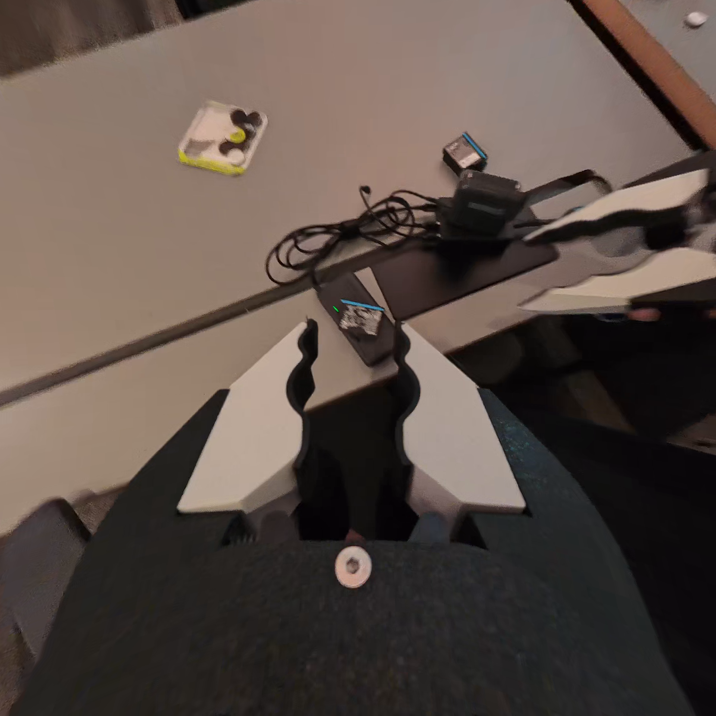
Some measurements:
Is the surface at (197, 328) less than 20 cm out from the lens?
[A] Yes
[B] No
[B]
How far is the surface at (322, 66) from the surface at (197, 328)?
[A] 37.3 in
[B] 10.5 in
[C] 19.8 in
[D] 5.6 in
[C]
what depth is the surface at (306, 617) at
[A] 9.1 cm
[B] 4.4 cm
[B]
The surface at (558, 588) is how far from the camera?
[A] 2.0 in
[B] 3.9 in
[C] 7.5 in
[A]
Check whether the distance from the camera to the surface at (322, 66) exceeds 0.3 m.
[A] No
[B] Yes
[B]
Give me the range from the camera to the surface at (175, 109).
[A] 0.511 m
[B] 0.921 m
[A]
